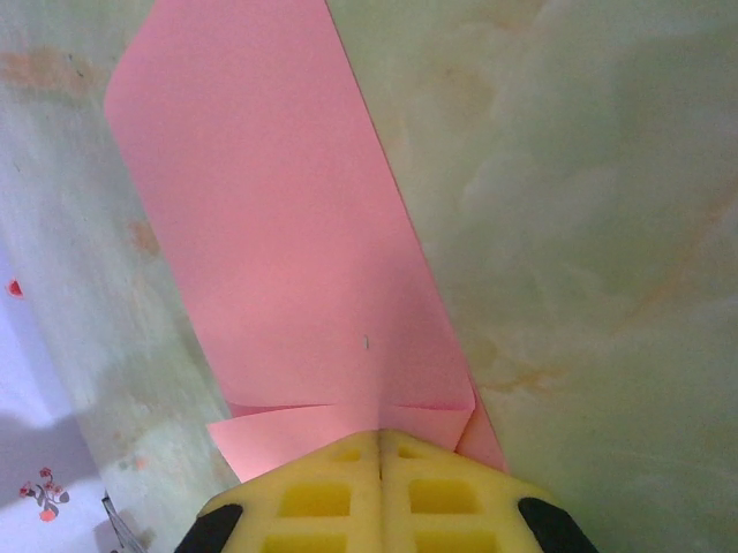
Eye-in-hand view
Ranking the spot at (193, 309) and the spot at (317, 252) by distance from the camera, which comes out farther?
That's the spot at (193, 309).
Ranking the spot at (99, 230) and the spot at (322, 106) by distance from the camera, which comes out farther?
That's the spot at (99, 230).
Ranking the spot at (461, 230) and the sheet at pixel (288, 230) by distance from the camera, which comes out farther?
That's the sheet at pixel (288, 230).
Let me know whether the spot at (353, 202) is farther from the camera than 5 centimetres.
Yes
Checking: how far is the spot at (340, 278) from my camera right now? Report lengths in cm.
About 8.8 centimetres.
